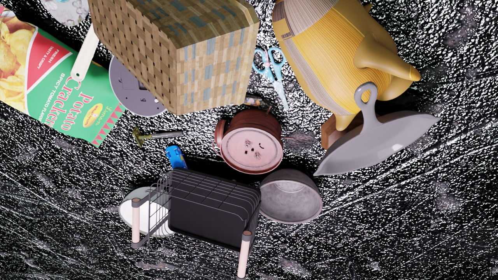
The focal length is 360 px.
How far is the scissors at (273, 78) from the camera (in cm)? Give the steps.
Opposite edges: (280, 48), (284, 108)
Physical size across the view ≈ 10.4 cm
Apparent size = √((284 − 280)² + (108 − 48)²) = 60 px
Depth = focal length × physical size / apparent size = 360 × 10.4 / 60 = 62.4 cm
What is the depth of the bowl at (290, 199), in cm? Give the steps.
Opposite edges: (261, 200), (322, 200)
Physical size across the view ≈ 13.3 cm
Apparent size = 322 − 261 = 61 px
Depth = focal length × physical size / apparent size = 360 × 13.3 / 61 = 78.5 cm
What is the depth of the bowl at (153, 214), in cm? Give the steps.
Opposite edges: (118, 211), (167, 211)
Physical size across the view ≈ 12.3 cm
Apparent size = 167 − 118 = 49 px
Depth = focal length × physical size / apparent size = 360 × 12.3 / 49 = 90.4 cm
